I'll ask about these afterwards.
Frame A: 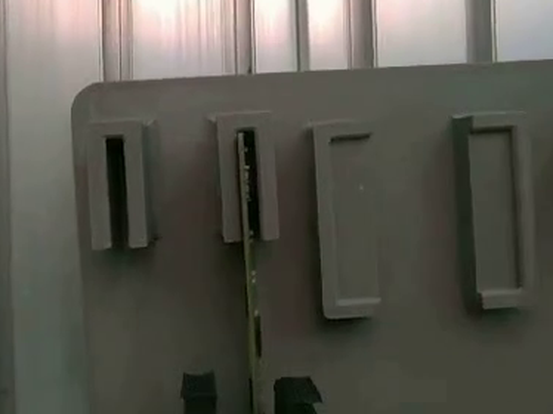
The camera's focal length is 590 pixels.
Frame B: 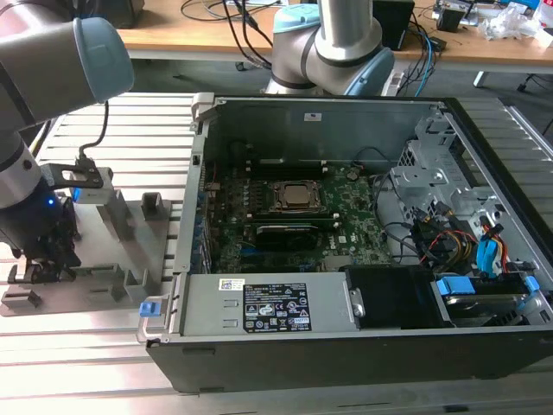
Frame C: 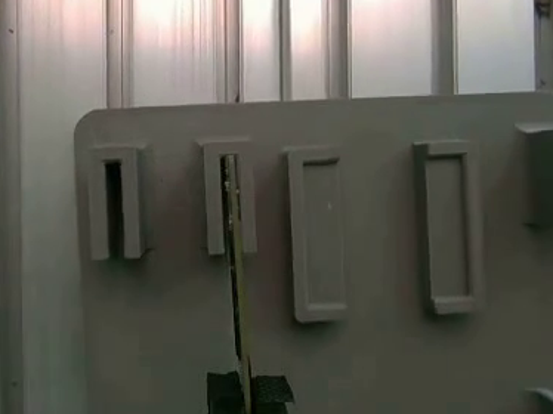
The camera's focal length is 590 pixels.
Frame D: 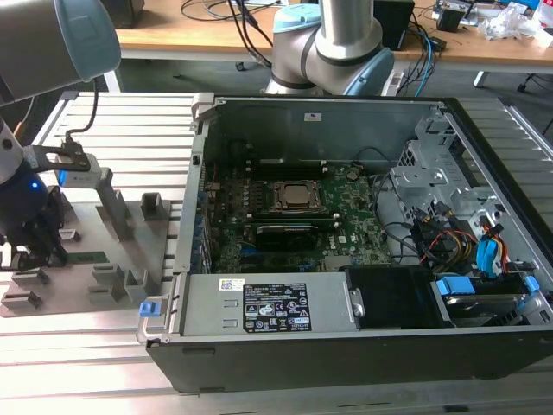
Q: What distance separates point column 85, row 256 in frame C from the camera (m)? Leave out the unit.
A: 0.20
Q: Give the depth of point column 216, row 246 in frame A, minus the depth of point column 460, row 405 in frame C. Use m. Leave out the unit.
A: -0.04
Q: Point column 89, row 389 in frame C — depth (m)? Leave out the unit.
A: 0.20
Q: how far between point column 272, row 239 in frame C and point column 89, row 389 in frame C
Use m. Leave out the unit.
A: 0.08
